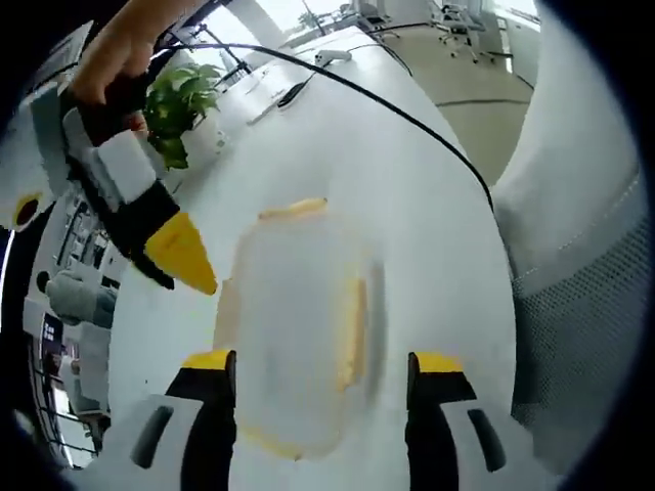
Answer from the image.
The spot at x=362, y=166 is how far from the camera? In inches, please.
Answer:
10.0 in
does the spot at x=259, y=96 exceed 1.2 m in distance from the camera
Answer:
Nope
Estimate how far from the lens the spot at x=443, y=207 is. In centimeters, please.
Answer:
18.8 cm
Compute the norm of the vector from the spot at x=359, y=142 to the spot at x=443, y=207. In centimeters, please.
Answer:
15.6 cm
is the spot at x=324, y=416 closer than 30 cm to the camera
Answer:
Yep
